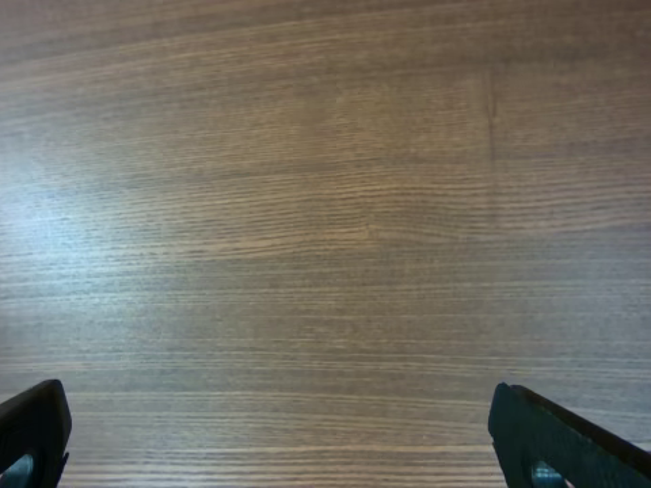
What depth would a depth sensor at the camera report for pixel x=474, y=152? Reply in plain English.

The camera is 27.1 cm from pixel x=474, y=152.

What depth would a depth sensor at the camera report for pixel x=170, y=136? Reply in plain English.

The camera is 28.2 cm from pixel x=170, y=136.

What depth would a depth sensor at the camera report for pixel x=297, y=466? Reply in plain English.

The camera is 26.5 cm from pixel x=297, y=466.

What depth would a depth sensor at the camera report for pixel x=535, y=52? Reply in plain English.

The camera is 27.3 cm from pixel x=535, y=52.

What depth would a depth sensor at the camera report for pixel x=238, y=278? Reply in plain English.

The camera is 27.4 cm from pixel x=238, y=278.

What depth would a depth sensor at the camera report for pixel x=412, y=431? Reply in plain English.

The camera is 26.3 cm from pixel x=412, y=431.

Estimate the distance from the camera to pixel x=433, y=128. Reply in plain English.

The camera is 27.3 cm from pixel x=433, y=128.

